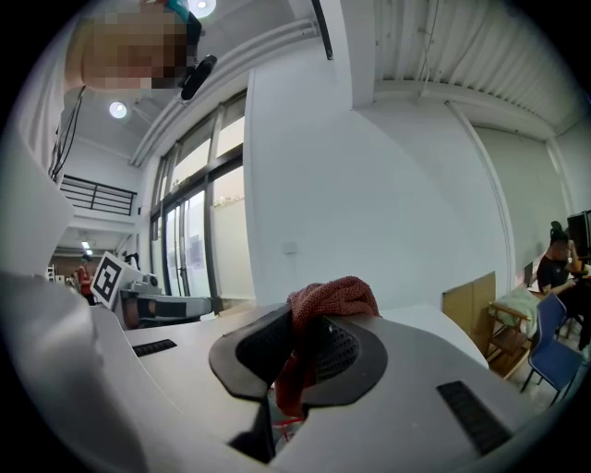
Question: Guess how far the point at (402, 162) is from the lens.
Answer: about 0.834 metres

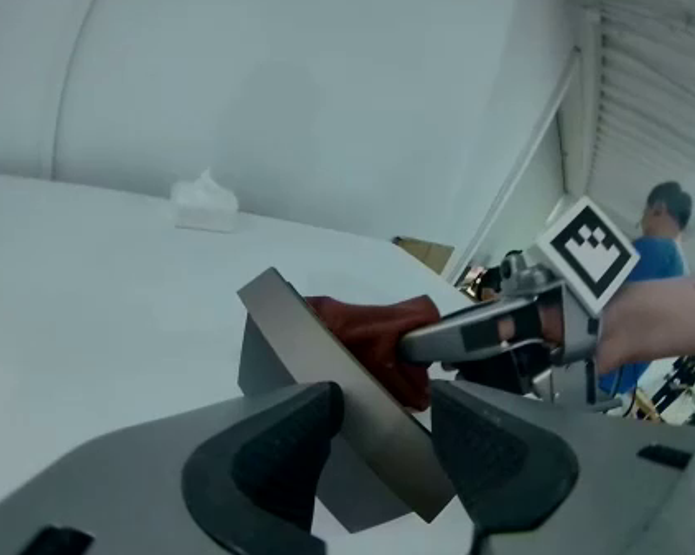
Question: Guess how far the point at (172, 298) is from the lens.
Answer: about 0.251 metres

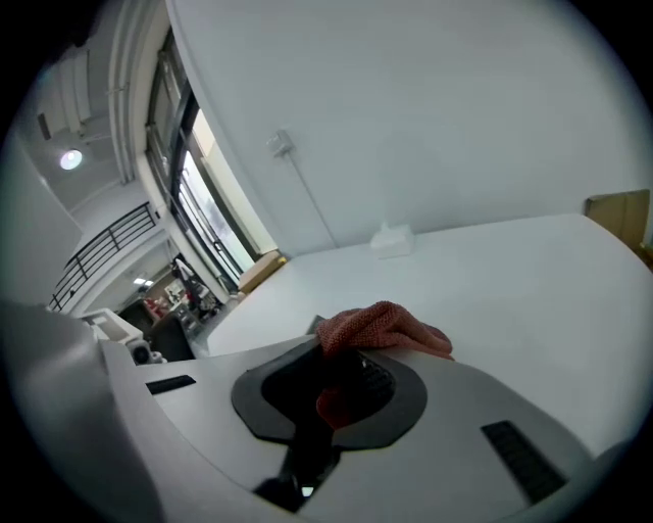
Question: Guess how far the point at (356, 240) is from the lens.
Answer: about 0.637 metres

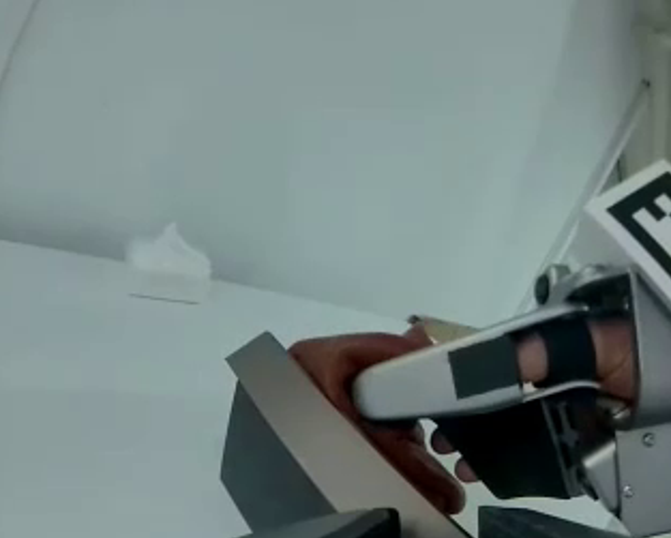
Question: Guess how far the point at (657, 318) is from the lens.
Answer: about 0.076 metres

